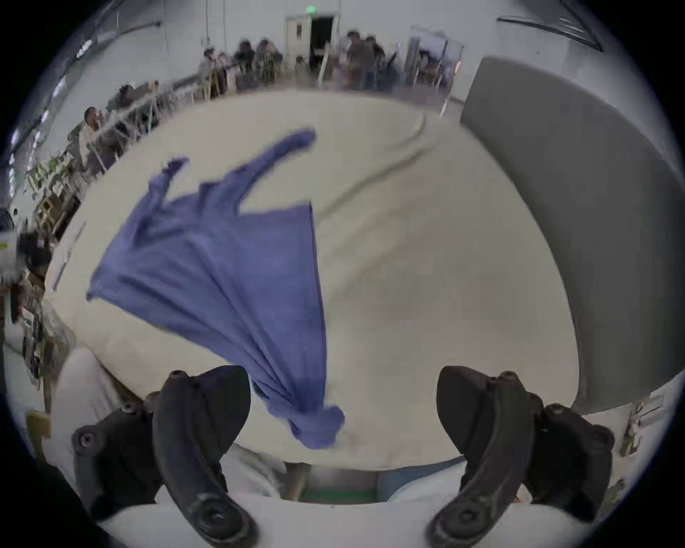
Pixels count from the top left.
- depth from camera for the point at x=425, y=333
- Looking through the camera, the point at x=425, y=333 is about 27.9 centimetres away.
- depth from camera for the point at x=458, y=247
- Looking through the camera, the point at x=458, y=247 is about 36.0 centimetres away.
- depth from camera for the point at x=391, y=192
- Looking through the camera, the point at x=391, y=192 is about 41.6 centimetres away.
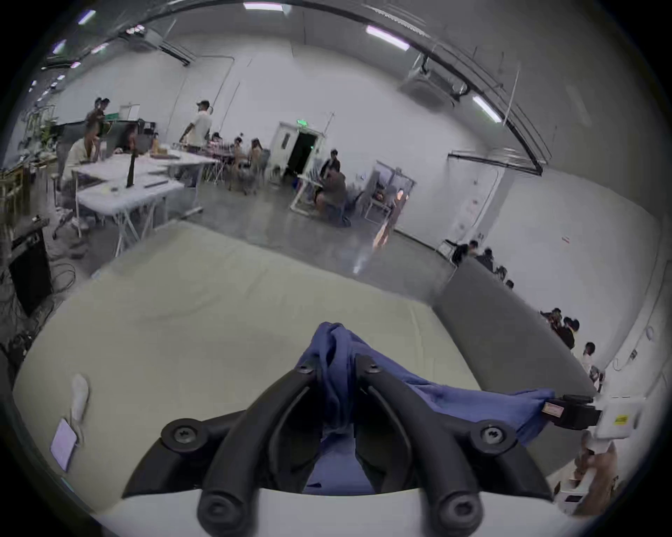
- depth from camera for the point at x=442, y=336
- Looking through the camera, the point at x=442, y=336 is about 114.6 centimetres away.
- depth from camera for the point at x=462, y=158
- Looking through the camera, the point at x=462, y=158 is about 534.4 centimetres away.
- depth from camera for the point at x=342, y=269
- Looking through the camera, the point at x=342, y=269 is about 275.9 centimetres away.
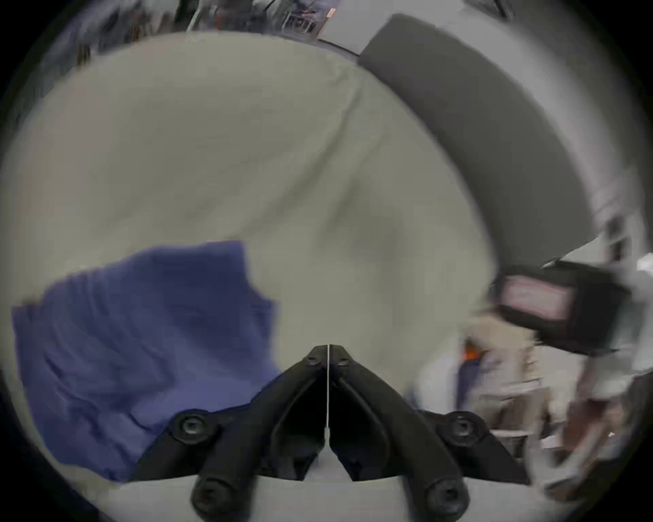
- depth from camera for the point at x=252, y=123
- Looking through the camera, the point at x=252, y=123 is about 20.8 centimetres away.
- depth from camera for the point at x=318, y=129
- Looking through the camera, the point at x=318, y=129 is about 27.1 centimetres away.
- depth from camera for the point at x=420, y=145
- Looking through the camera, the point at x=420, y=145 is about 54.5 centimetres away.
